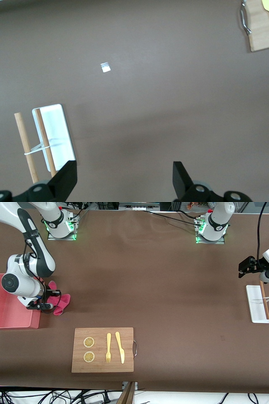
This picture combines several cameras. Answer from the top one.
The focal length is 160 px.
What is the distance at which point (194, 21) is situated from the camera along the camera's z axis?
1.828 ft

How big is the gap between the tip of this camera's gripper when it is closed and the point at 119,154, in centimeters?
45.7

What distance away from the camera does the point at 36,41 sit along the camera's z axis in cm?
55.9

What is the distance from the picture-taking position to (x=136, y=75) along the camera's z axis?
0.57m

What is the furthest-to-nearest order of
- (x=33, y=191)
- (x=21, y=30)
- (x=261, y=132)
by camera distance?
(x=261, y=132) > (x=21, y=30) > (x=33, y=191)

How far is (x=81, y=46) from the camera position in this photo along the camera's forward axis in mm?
562

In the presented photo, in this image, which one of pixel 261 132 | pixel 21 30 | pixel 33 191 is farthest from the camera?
pixel 261 132

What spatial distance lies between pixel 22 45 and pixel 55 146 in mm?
374

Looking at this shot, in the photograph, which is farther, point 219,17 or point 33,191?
point 219,17

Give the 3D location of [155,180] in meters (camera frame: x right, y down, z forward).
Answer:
(0.075, 0.295, 0.611)

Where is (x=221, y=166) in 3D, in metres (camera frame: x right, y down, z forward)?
(0.322, 0.239, 0.607)

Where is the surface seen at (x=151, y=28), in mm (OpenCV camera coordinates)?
(55, -258, 558)

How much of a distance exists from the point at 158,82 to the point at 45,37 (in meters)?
0.42

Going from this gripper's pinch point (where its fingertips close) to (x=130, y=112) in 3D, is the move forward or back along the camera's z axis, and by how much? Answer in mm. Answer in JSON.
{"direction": "forward", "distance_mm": 421}

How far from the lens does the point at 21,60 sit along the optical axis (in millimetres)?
565

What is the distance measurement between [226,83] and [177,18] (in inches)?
11.25

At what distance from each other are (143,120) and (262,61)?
472mm

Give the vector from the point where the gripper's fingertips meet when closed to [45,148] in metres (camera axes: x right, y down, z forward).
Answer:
(-0.265, 0.076, 0.327)

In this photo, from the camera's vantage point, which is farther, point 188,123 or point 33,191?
point 188,123

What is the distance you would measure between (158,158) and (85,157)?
0.27 metres

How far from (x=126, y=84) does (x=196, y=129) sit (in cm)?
30.0

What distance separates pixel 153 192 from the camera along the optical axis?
0.61 metres

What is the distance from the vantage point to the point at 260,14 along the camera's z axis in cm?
54.9

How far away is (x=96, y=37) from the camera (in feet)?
1.84

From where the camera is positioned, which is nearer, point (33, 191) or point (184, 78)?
point (33, 191)

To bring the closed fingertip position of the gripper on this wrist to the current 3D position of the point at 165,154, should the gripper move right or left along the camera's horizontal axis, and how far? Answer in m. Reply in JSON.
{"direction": "right", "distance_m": 0.119}

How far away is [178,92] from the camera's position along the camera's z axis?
58.0 centimetres
